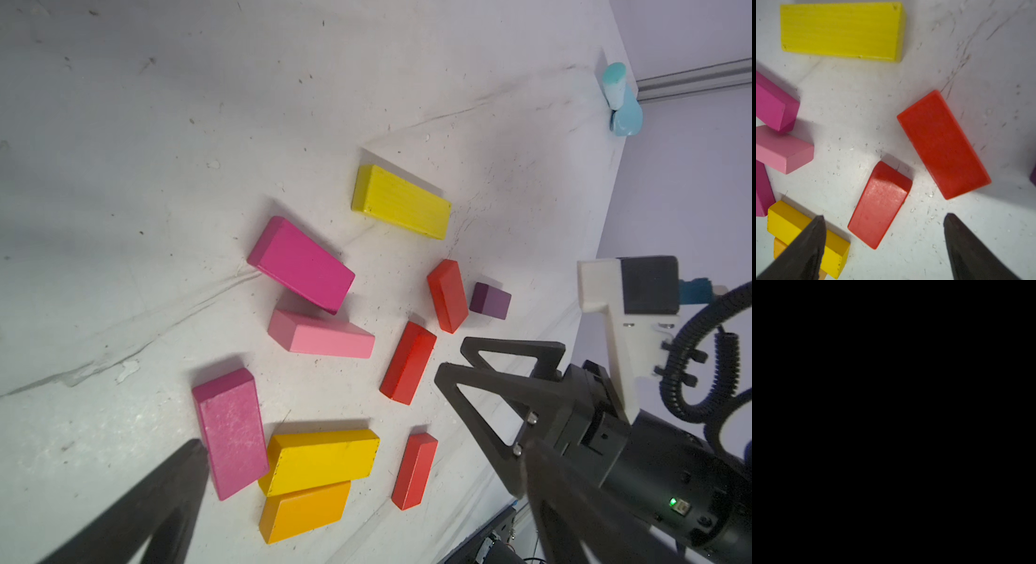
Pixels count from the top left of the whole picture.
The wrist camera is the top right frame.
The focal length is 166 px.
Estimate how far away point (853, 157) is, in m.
0.14
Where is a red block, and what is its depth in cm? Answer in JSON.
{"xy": [880, 204], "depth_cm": 12.1}
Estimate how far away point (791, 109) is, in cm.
14.1
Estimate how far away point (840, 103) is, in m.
0.13
